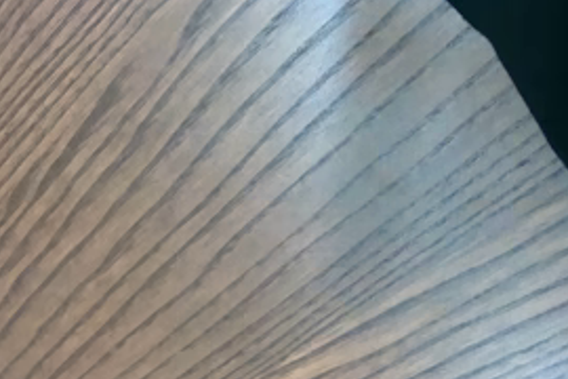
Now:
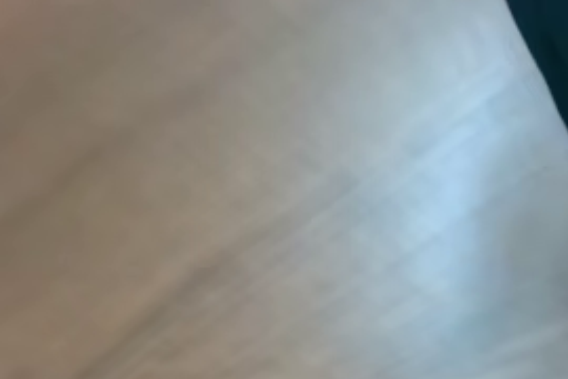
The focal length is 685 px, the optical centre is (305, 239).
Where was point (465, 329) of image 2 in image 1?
[327, 282]
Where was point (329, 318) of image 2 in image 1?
[149, 291]
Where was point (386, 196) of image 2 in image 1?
[177, 116]
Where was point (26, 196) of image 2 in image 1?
out of view
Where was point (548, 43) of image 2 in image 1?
out of view
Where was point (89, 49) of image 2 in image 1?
out of view
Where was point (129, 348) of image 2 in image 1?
out of view
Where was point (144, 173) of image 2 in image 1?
out of view
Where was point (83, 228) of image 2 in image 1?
out of view
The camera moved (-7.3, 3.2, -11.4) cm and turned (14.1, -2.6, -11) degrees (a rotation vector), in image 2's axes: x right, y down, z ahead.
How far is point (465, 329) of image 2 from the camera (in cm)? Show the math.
Same point in image 1: (327, 282)
Lens distortion: small
Corrected for the turn = (327, 282) rotated by (-14.1, 2.6, 11) degrees = (334, 464)
Disparity in y = 464 - 329 = 135 px
Pixels from centre = 464 - 239 = 225 px
Depth = (focal length * move down - pixels from centre * move ahead) / disparity = (685 * 3.2 - 225 * (-11.4)) / 135 = (2192 - (-2565)) / 135 = 4757 / 135 = 35.2 cm
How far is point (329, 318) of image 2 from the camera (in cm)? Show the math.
Same point in image 1: (149, 291)
Lens distortion: small
Corrected for the turn = (149, 291) rotated by (-14.1, 2.6, 11) degrees = (151, 435)
Disparity in x = 151 - 329 = -178 px
Pixels from centre = 151 - 305 = -154 px
Depth = (focal length * move right - pixels from centre * move ahead) / disparity = (685 * (-7.3) - (-154) * (-11.4)) / (-178) = (-5000.5 - 1755.6) / (-178) = -6756.1 / (-178) = 38.0 cm
